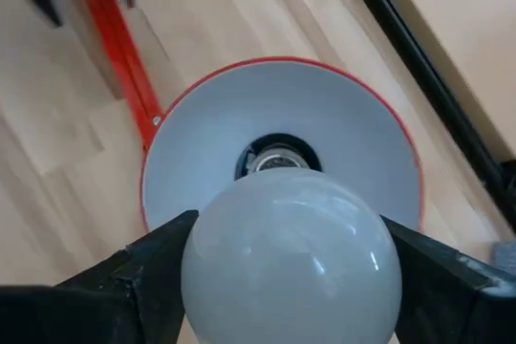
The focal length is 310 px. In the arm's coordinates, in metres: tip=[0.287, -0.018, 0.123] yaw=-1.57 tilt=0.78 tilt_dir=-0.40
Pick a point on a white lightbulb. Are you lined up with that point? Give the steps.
White lightbulb: at (288, 263)
Going straight down, the gripper lands at: (285, 228)
Error right in the picture ≈ -0.015 m
Error up in the picture ≈ -0.014 m
Picture right, in the arm's axes = (cos(yaw), sin(yaw)) = (cos(-1.57), sin(-1.57)) = (0.001, -1.000)
Picture up, in the arm's axes = (-sin(yaw), cos(yaw)) = (1.000, 0.001)
Move = error right × picture right + error up × picture up = -0.015 × (0.001, -1.000) + (-0.014) × (1.000, 0.001) = (-0.014, 0.015) m
New position = tip + move = (0.287, -0.018) + (-0.014, 0.015) = (0.273, -0.003) m
Length of the move = √((-0.014)² + 0.015²) = 0.021 m
Lined up (within 0.02 m)? 0.021 ≥ 0.02, so no
